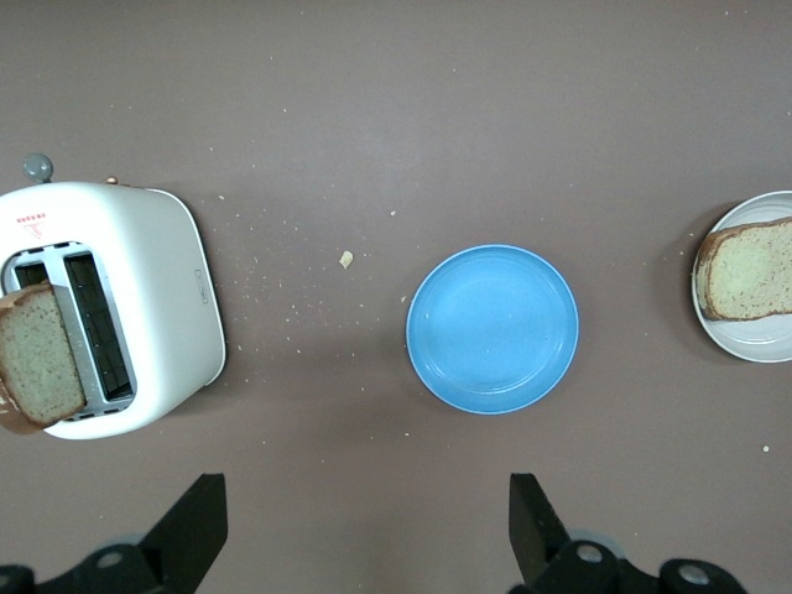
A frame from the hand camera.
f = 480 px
Query: The toaster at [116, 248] — how much sideways and how much up or down to line up in centimetres?
Result: 22.4 centimeters to the left / 8.6 centimeters up
Query: Forward gap along the gripper's pointing direction between gripper tips and the toaster in centimetres?
Result: 23.7 centimeters
Query: Lateral offset direction of the blue plate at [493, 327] relative to the TCP: left or right?
Result: right
